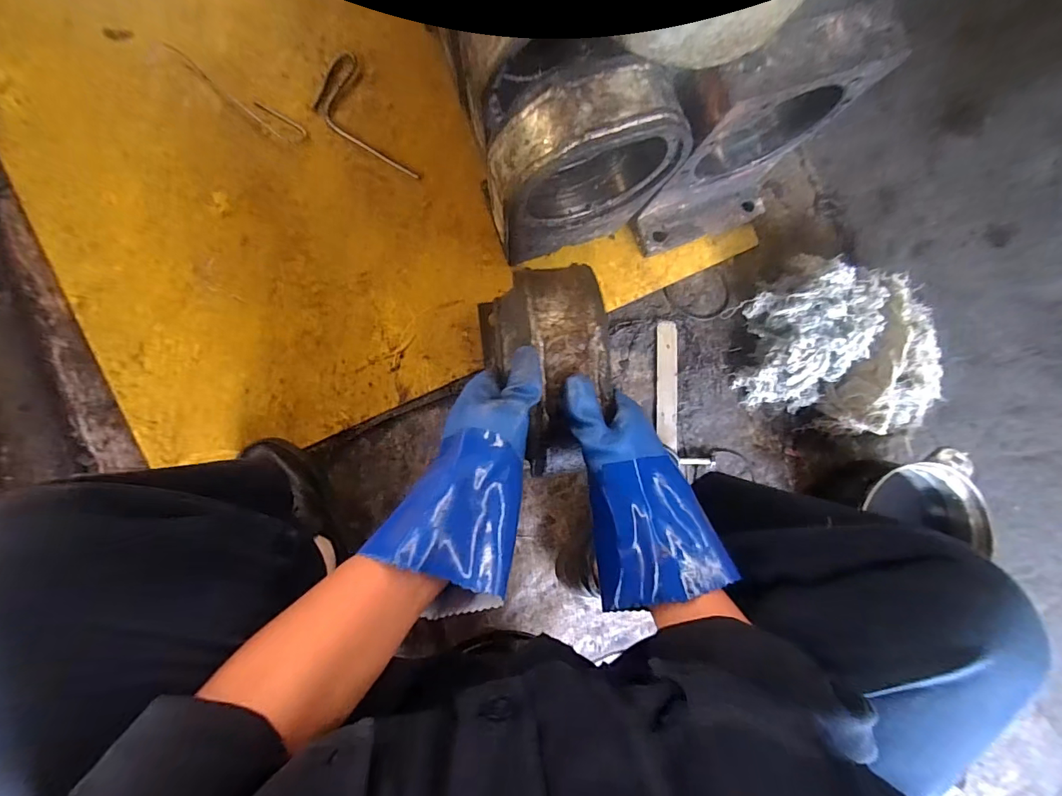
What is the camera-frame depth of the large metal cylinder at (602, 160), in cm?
57.9
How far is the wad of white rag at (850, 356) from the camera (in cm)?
74.2
